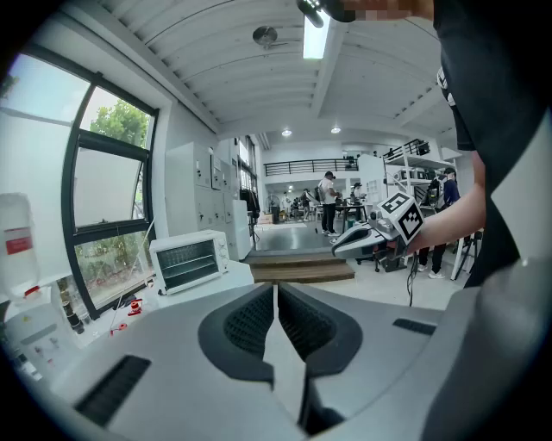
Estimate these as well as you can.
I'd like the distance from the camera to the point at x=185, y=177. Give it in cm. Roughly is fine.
117 centimetres
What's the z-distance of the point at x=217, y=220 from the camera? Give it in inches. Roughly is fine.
63 inches
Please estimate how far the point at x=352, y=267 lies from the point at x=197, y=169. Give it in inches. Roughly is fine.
108 inches
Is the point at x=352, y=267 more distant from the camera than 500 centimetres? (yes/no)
no
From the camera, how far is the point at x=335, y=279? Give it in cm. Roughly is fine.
175 centimetres
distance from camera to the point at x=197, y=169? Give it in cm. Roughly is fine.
122 centimetres
